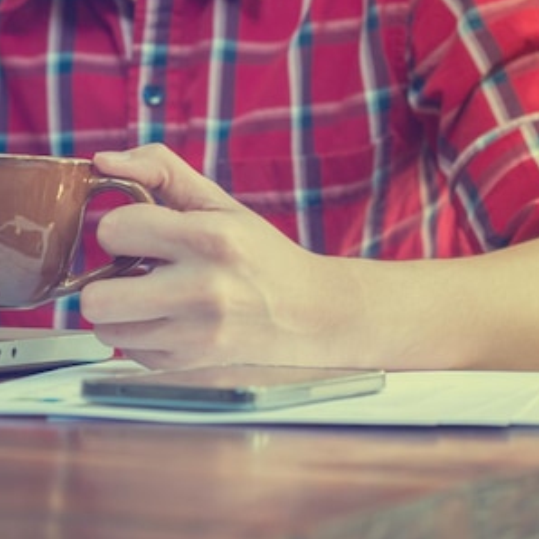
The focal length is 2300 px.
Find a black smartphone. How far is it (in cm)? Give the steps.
Location: (230, 386)
Edges: (82, 389), (382, 382)
Span in pixels = √((382 - 82)² + (389 - 382)²) = 300 px
Actual span ≈ 11.4 cm
Distance from the camera = focal length · actual span / span in pixels = 2300 · 11.4 / 300 = 87.4 cm
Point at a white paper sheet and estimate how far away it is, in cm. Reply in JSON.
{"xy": [362, 409], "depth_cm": 85.7}
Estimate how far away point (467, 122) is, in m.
1.500
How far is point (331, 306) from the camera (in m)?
1.106
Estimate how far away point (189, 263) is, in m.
1.059
